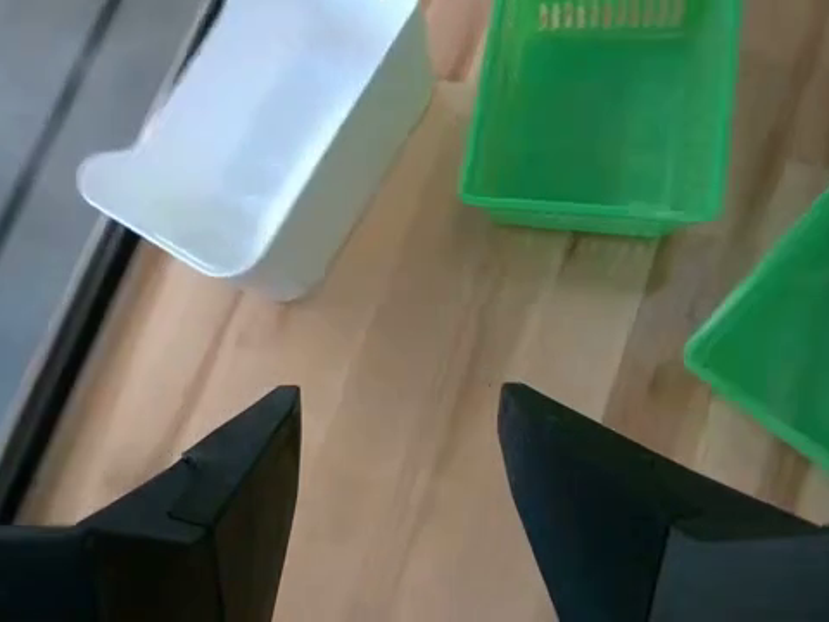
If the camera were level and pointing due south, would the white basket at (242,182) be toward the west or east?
east

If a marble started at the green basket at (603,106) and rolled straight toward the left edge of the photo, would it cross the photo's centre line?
yes

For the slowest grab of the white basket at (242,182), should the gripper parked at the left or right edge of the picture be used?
right

